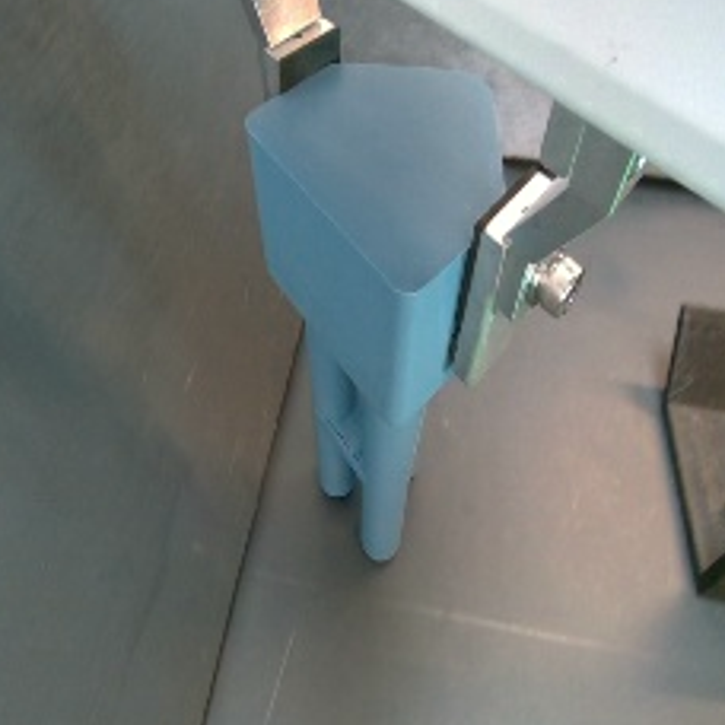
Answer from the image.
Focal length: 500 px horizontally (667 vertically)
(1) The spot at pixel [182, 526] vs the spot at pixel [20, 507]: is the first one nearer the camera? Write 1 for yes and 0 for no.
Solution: 0
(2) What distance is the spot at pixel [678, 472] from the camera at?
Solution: 10.0 in
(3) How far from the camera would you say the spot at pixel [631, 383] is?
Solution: 11.2 in
